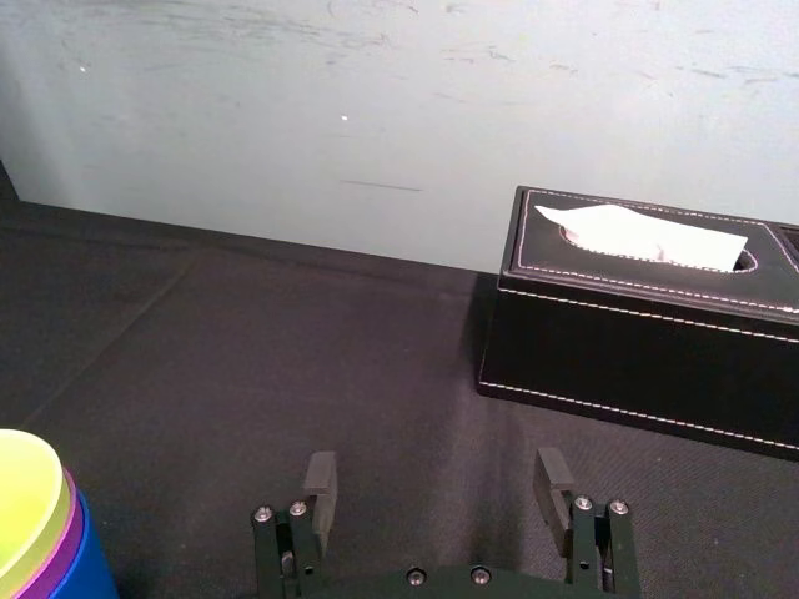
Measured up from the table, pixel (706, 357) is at 6.6 centimetres.
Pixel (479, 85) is 9.9 centimetres above the table.
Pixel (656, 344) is 6.8 centimetres above the table.
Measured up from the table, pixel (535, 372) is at 2.9 centimetres.
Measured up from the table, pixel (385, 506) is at 0.0 centimetres.
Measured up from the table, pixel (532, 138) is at 4.4 centimetres.
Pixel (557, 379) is 2.8 centimetres above the table.
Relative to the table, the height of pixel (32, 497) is 9.7 centimetres.
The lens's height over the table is 24.0 centimetres.
